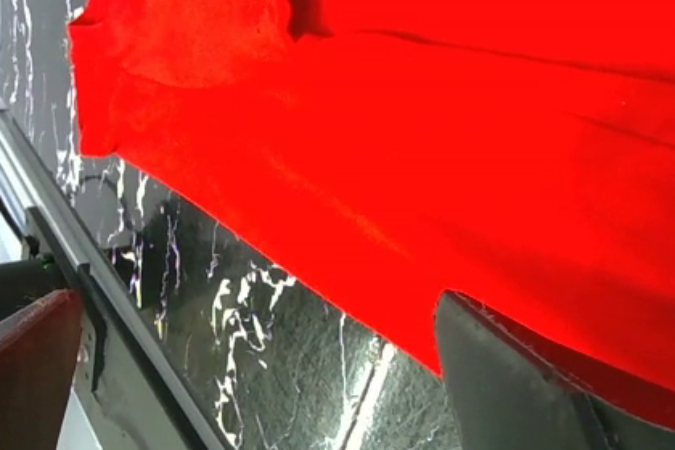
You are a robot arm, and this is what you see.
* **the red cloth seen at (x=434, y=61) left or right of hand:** right
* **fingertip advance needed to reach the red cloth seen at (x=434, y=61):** 8 cm
